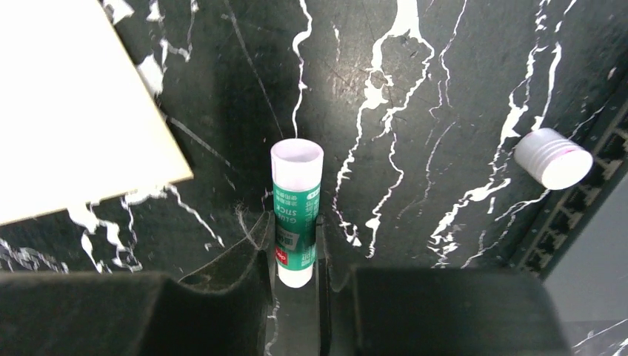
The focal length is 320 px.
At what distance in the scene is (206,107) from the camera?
12.5 centimetres

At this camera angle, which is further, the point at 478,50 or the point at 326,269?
the point at 478,50

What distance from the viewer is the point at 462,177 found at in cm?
15.7

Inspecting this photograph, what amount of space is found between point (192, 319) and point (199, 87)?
9.9 cm

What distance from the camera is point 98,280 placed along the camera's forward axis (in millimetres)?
33

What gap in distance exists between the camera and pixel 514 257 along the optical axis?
19.4 centimetres

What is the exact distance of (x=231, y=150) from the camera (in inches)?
5.39

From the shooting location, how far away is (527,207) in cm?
17.3

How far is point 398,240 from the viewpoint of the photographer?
179mm

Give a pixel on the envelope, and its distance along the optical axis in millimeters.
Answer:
[67,112], 119 millimeters

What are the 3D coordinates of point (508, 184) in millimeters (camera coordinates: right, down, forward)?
(98, 2, 162)

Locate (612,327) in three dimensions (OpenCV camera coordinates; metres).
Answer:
(0.245, 0.120, 0.262)

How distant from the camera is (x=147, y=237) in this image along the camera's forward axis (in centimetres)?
16.1

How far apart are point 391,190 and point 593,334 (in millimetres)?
255

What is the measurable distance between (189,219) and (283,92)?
0.080m

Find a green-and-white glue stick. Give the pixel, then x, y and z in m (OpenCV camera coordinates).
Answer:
[297, 211], at (-0.007, 0.012, 0.126)

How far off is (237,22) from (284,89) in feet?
0.092

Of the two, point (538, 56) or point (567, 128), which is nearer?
point (538, 56)

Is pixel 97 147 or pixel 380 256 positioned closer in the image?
pixel 97 147
